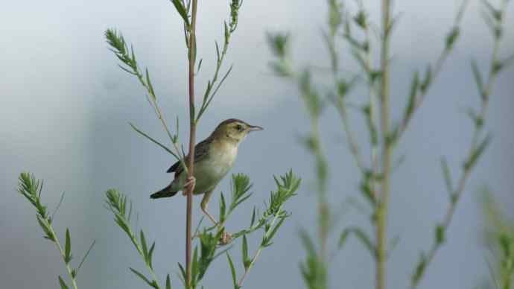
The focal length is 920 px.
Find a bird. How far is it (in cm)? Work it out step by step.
Location: (209, 162)
Edge pixels: (162, 197), (245, 123)
Span in the image = √((245 - 162)² + (197 - 123)²) = 111 px
Real span ≈ 8.6 cm
Distance = focal length × real span / span in the image = 920 × 8.6 / 111 = 71.3 cm
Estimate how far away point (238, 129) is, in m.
0.75
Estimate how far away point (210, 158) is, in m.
0.70
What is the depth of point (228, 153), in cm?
71.6
